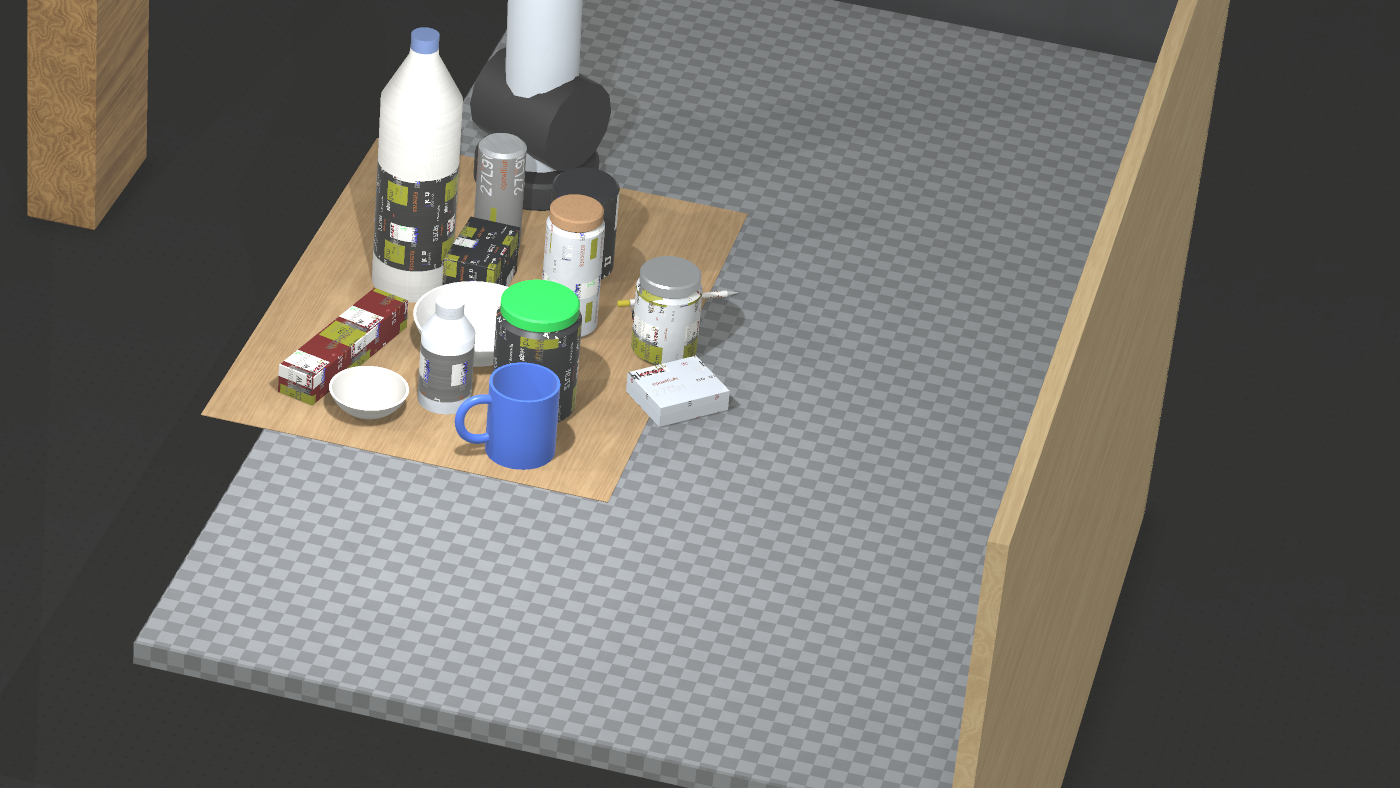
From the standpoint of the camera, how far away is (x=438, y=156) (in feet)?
16.122

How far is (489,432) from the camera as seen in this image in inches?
187.52

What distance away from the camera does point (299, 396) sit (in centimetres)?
483.2

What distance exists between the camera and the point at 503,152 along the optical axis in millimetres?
5029

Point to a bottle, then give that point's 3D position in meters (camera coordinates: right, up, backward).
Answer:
(446,357), at (-0.265, 0.038, -4.797)

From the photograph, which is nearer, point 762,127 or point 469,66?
point 762,127

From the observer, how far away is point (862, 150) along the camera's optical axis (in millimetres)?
5360

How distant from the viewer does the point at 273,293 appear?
6226mm

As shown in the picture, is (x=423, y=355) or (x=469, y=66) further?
(x=469, y=66)

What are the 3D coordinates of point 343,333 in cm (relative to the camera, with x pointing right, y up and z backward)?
(-37.9, 6.4, -488.3)

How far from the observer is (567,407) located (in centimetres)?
483.2

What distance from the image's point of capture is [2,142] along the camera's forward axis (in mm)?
6492

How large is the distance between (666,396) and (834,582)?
328 mm

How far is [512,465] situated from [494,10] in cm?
225.9

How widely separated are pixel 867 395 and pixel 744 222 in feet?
1.181

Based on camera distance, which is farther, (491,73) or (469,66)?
(469,66)

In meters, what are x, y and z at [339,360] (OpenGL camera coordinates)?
(-0.381, 0.035, -4.850)

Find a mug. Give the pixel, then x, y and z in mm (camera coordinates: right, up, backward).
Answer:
(517, 416), at (-188, -23, -4727)

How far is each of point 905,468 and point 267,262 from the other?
1.692 meters
